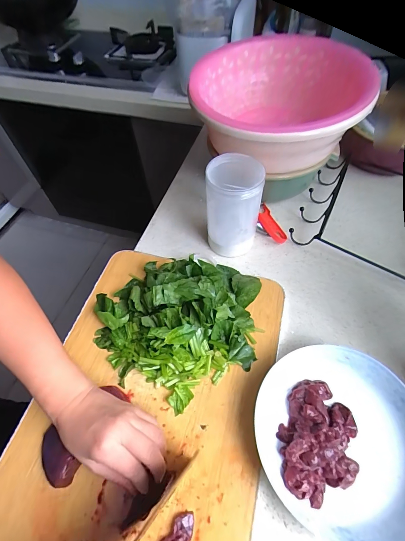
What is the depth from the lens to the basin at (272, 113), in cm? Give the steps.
Edges: (187, 89), (380, 89)
Physical size across the line of sight ≈ 34.9 cm
Apparent size = 380 - 187 = 193 px
Focal length ≈ 290 px
Distance = focal length × physical size / apparent size = 290 × 34.9 / 193 = 52.4 cm
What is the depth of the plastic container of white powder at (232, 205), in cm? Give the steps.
Edges: (235, 153), (235, 257)
Physical size across the line of sight ≈ 16.8 cm
Apparent size = 257 - 153 = 104 px
Distance = focal length × physical size / apparent size = 290 × 16.8 / 104 = 46.8 cm
